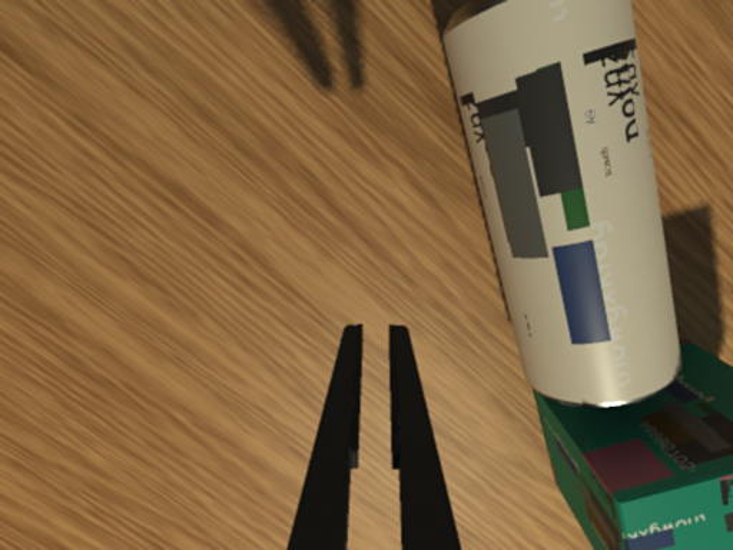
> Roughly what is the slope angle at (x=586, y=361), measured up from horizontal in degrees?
28
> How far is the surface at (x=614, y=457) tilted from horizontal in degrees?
90
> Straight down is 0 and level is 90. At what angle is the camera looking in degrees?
15
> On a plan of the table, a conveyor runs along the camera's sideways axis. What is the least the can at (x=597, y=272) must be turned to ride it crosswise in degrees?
15
